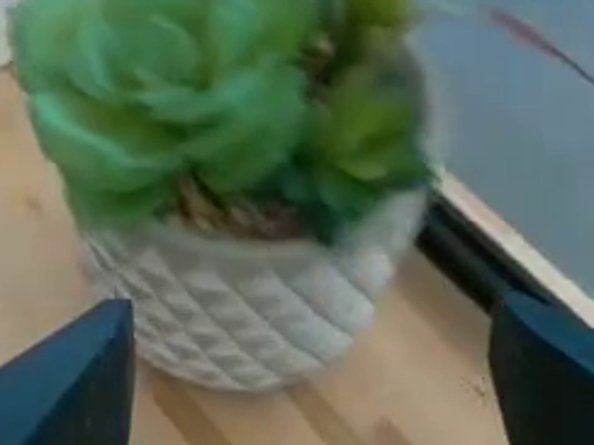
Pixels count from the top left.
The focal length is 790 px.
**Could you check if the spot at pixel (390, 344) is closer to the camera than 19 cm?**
no

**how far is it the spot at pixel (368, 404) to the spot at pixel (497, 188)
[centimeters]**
123.6 cm

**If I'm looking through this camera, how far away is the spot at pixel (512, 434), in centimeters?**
10.1 cm

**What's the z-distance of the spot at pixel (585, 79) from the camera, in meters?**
1.701 m

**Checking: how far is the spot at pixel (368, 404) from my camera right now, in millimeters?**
345 mm

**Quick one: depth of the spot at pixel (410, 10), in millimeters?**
252 mm

